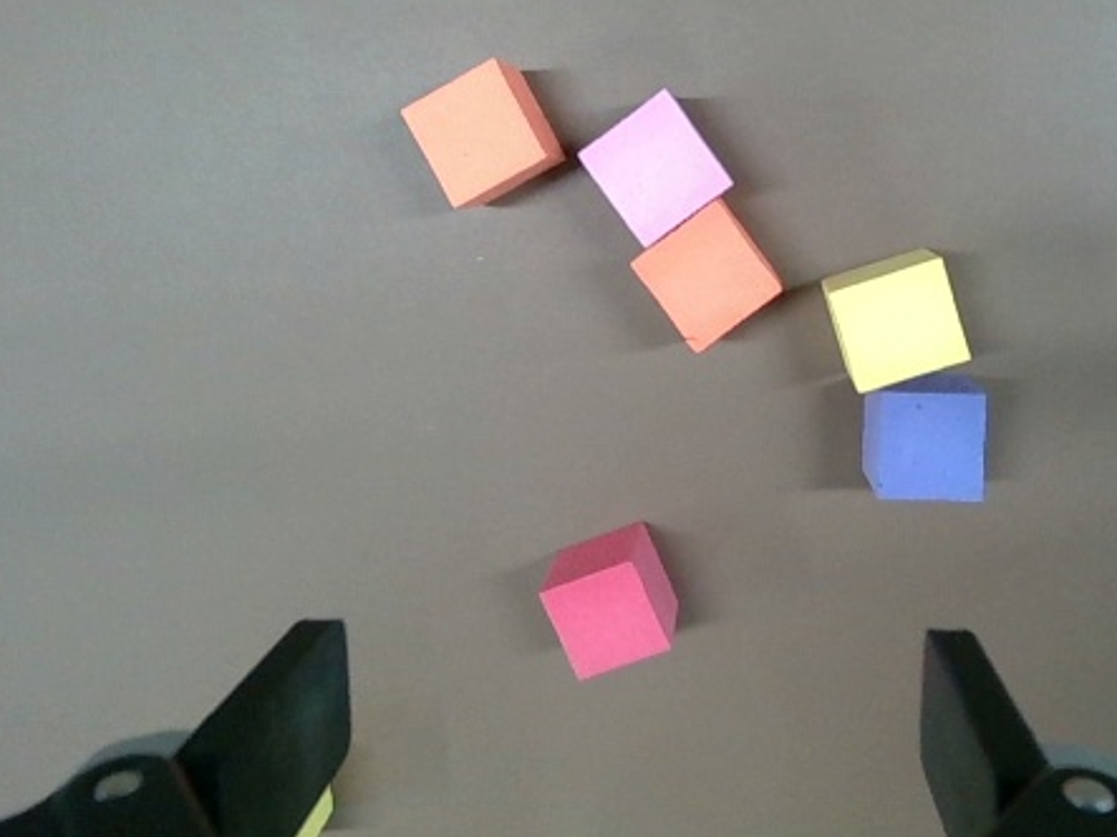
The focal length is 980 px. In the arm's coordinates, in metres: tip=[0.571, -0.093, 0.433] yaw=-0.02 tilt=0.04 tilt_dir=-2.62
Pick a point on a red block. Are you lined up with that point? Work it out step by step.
Red block: pixel (608, 601)
Spot straight below the gripper: (706, 347)
Offset right in the image ≈ -0.060 m
Offset up in the image ≈ -0.148 m
Image right, in the arm's axes = (cos(yaw), sin(yaw)) = (cos(-0.02), sin(-0.02)) = (1.000, -0.020)
Image up, in the arm's axes = (-sin(yaw), cos(yaw)) = (0.020, 1.000)
Move = offset right × image right + offset up × image up = -0.060 × (1.000, -0.020) + (-0.148) × (0.020, 1.000) = (-0.063, -0.147) m
New position = tip + move = (0.571, -0.093) + (-0.063, -0.147) = (0.508, -0.240) m
Length of the move = √((-0.063)² + (-0.147)²) = 0.160 m
Lined up (within 0.02 m)? 0.160 ≥ 0.02, so no
